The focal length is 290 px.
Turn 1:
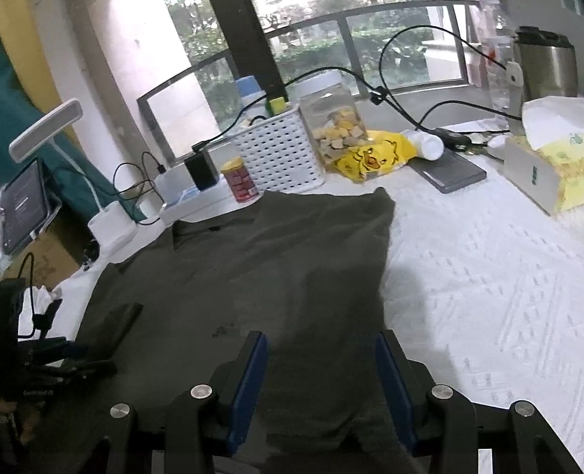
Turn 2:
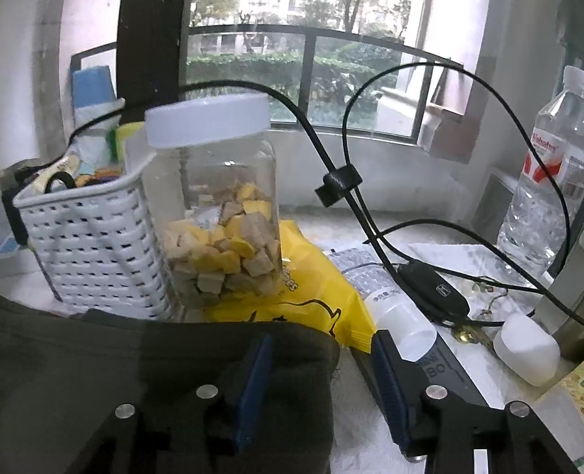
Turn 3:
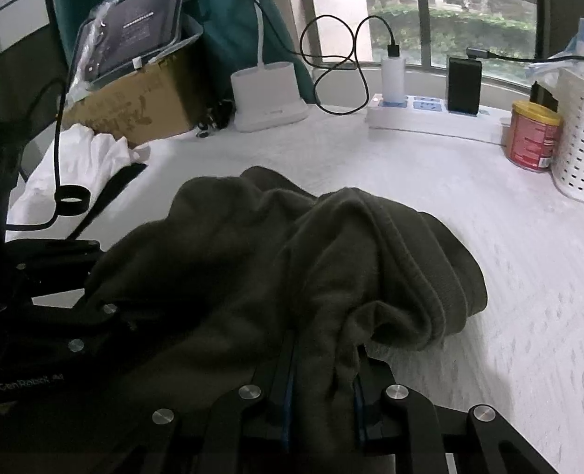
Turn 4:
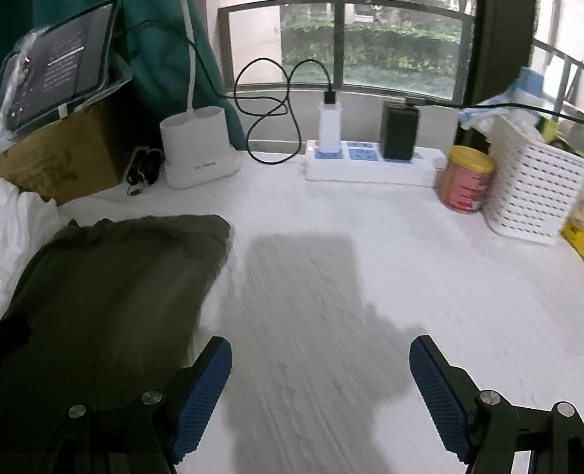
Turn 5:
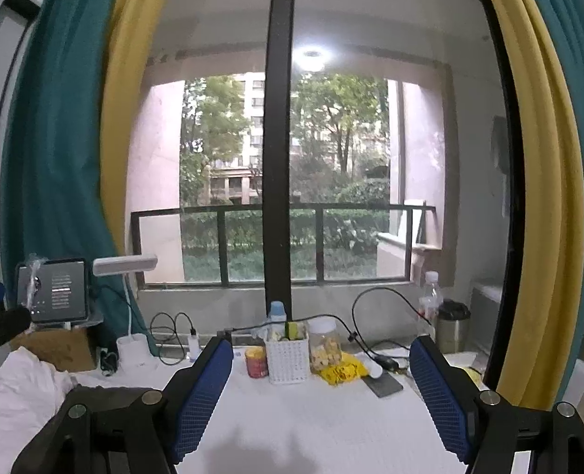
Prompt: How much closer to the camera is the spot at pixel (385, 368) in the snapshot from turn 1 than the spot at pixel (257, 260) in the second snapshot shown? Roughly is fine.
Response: 6 centimeters

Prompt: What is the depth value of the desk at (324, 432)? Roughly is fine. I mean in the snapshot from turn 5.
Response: 43 centimeters

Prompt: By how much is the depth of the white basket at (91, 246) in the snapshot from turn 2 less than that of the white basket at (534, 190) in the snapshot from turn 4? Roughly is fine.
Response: 7 centimeters

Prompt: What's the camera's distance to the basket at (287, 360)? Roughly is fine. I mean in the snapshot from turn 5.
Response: 60 centimeters

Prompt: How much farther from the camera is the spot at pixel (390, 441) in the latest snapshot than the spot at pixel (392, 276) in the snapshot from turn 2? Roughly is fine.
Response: 21 centimeters

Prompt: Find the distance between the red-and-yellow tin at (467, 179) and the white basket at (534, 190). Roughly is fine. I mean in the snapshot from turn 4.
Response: 8 centimeters

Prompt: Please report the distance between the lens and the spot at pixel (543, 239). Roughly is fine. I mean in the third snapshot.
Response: 15 centimeters

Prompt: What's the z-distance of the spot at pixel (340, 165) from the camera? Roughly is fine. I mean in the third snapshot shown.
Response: 26 centimeters

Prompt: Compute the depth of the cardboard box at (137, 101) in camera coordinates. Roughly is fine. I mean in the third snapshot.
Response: 37 centimeters

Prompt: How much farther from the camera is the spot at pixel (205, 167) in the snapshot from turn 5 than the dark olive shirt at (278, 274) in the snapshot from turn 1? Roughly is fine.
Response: 49 centimeters

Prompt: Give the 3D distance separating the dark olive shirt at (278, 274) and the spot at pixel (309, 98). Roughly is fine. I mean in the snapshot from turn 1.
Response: 22 centimeters

